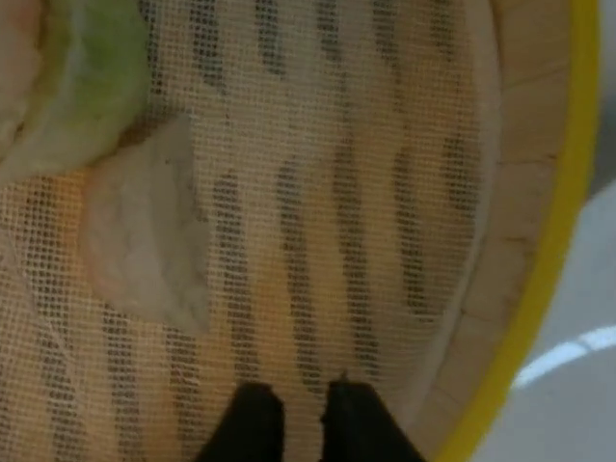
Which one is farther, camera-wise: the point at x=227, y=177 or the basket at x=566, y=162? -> The point at x=227, y=177
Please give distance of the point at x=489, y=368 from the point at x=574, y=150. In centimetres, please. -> 4.4 cm
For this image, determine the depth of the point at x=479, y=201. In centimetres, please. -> 20.0 cm
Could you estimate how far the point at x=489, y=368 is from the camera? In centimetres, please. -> 16.4 cm
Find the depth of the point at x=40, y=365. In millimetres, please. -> 184 mm
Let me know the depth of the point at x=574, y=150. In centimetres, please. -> 16.5 cm
